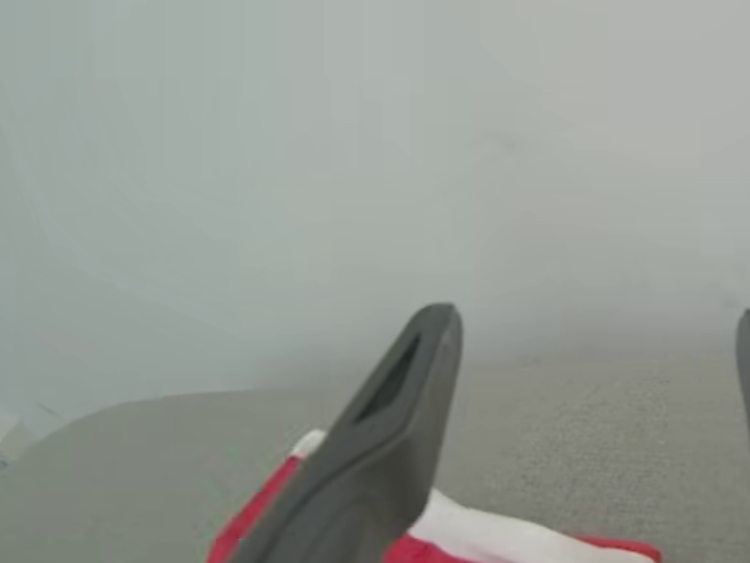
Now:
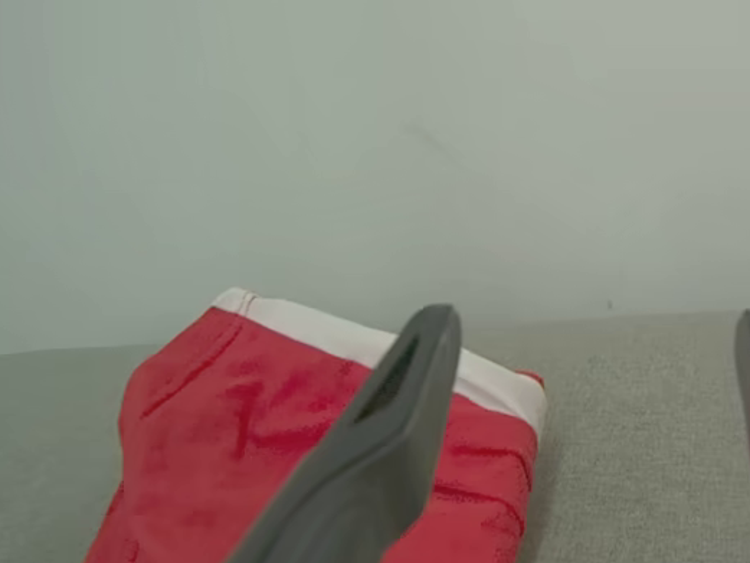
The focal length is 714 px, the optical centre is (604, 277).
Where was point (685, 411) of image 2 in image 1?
out of view
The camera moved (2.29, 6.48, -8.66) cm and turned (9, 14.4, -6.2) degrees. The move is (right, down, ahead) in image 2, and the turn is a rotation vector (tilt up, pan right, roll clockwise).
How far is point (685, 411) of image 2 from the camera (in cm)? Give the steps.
Match in image 1: out of view, so can't triangulate
Depth ≈ 34.5 cm
